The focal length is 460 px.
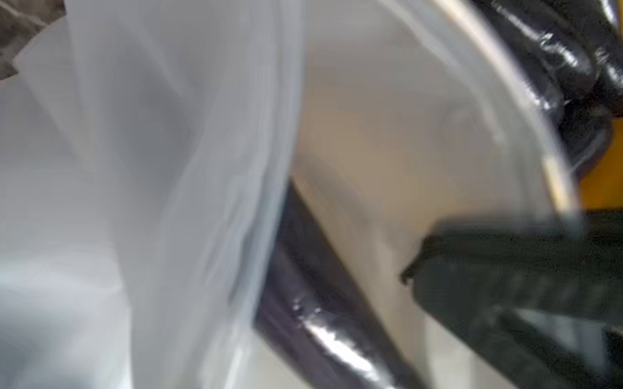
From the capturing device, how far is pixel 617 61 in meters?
0.431

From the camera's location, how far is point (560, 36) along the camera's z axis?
1.297 feet

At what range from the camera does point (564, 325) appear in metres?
0.107

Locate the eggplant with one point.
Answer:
(330, 350)

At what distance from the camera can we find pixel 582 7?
0.429 meters

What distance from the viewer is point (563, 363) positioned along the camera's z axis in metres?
0.106
